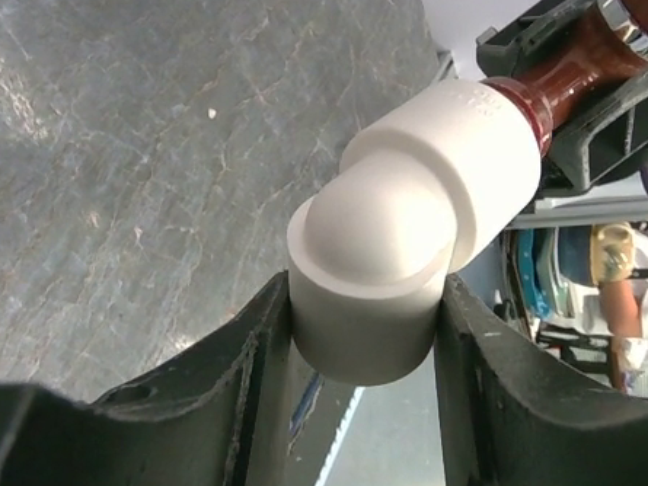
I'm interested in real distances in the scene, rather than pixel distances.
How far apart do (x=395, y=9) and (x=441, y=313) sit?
0.60 m

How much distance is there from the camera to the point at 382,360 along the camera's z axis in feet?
0.39

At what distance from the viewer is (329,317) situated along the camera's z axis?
113 millimetres

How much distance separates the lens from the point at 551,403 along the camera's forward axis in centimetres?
6.3

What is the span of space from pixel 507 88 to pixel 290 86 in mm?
326

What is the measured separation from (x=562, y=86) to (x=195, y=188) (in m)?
0.25

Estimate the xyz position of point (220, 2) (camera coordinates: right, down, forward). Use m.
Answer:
(-0.070, -0.163, 0.381)

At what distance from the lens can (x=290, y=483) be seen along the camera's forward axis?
41.6 cm

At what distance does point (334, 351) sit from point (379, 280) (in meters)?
0.02

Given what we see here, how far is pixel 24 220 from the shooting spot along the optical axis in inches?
10.35

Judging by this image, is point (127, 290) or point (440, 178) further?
point (127, 290)

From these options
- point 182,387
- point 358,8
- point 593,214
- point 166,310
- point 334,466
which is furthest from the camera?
point 593,214

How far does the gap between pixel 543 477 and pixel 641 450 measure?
1.8cm

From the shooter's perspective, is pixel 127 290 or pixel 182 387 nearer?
pixel 182 387

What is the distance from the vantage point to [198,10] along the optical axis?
14.28 inches

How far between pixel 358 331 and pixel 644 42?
116 mm

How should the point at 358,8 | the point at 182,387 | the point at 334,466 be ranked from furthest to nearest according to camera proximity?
1. the point at 358,8
2. the point at 334,466
3. the point at 182,387

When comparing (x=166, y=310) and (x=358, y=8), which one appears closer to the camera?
(x=166, y=310)

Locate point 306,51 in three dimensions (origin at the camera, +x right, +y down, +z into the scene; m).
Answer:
(-0.014, -0.160, 0.471)

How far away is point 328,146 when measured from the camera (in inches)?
19.50

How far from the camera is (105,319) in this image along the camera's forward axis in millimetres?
298

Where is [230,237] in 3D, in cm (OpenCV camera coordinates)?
(-6.0, -0.4, 38.1)

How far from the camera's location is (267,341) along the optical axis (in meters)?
0.10
